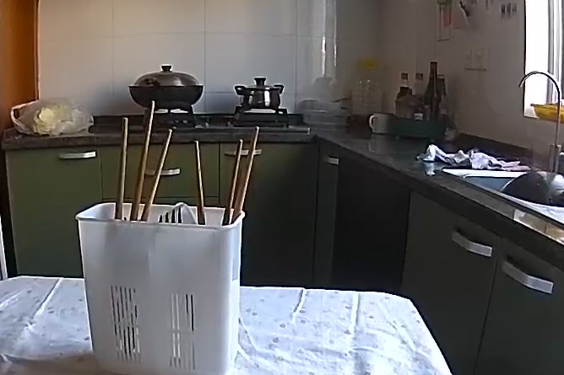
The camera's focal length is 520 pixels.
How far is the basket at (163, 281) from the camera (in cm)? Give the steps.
Actual size ~ 14.1 cm
Edges: (86, 291), (239, 298)
Apparent size = sqrt((239 - 86)**2 + (298 - 291)**2) = 153 px
Depth = focal length * actual size / apparent size = 520 * 14.1 / 153 = 47.9 cm
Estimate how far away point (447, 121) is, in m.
1.923
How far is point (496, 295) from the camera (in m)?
0.815
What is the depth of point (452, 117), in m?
1.919
